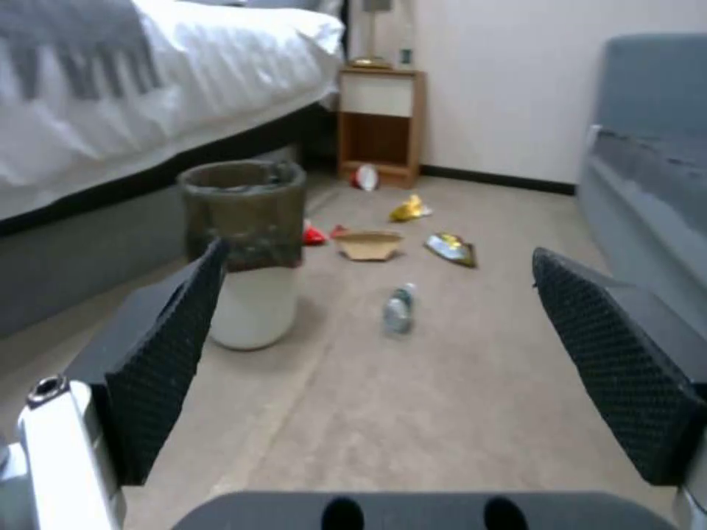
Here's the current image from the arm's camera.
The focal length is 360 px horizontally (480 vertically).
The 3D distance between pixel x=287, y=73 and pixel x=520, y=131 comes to 1.15 m.
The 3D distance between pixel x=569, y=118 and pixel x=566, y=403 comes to 1.39 m.
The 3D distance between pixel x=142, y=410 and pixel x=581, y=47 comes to 1.97 m.
